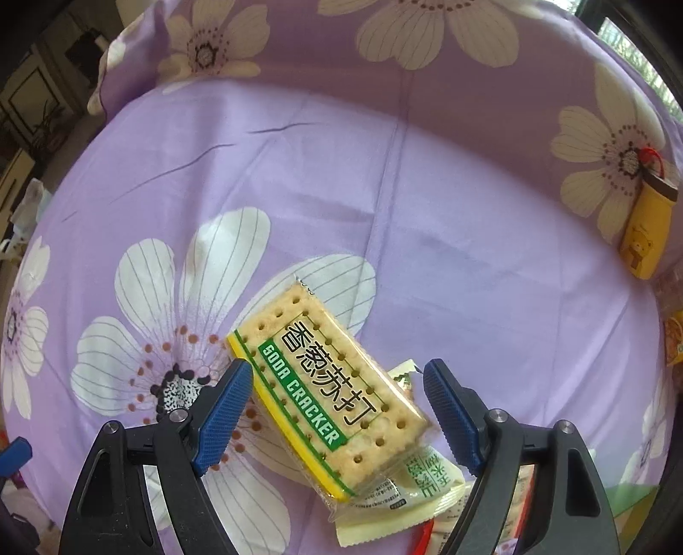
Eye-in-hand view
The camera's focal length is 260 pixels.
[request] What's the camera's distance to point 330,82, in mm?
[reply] ~218 mm.
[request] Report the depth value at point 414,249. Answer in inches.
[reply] ~6.6 in.
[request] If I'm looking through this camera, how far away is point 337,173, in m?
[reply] ~0.181 m.
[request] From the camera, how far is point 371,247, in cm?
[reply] ~16.5 cm.
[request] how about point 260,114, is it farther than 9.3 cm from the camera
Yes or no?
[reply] Yes.
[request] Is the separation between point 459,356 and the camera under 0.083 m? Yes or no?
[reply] No.
